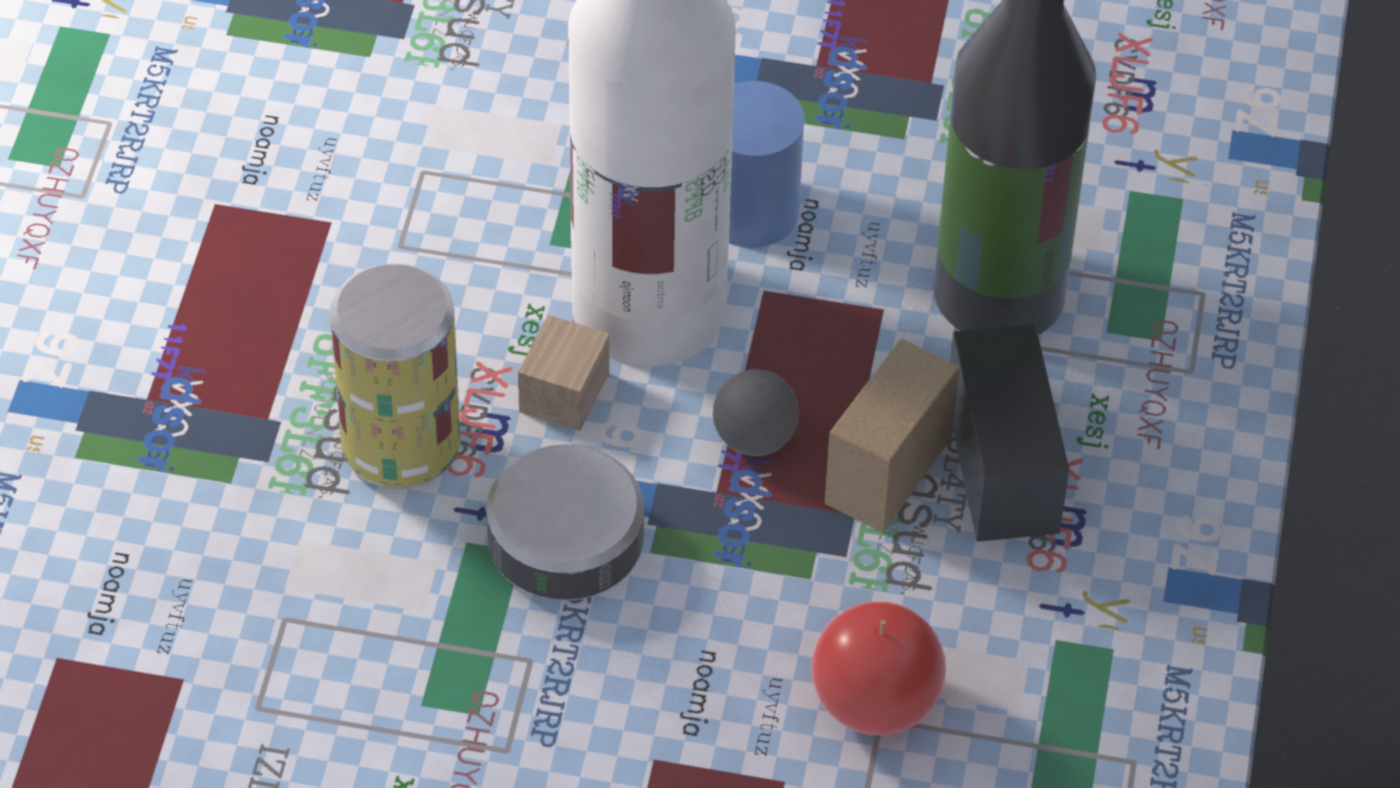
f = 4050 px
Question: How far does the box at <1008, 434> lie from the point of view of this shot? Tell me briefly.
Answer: 2.18 meters from the camera.

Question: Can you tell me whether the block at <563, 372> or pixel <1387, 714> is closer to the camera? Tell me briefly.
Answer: The block at <563, 372>, it seems.

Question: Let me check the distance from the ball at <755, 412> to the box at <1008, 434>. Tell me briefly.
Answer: 0.14 meters

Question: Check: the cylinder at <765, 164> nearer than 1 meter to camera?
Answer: no

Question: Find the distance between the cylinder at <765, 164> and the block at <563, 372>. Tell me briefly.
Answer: It comes to 0.17 meters.

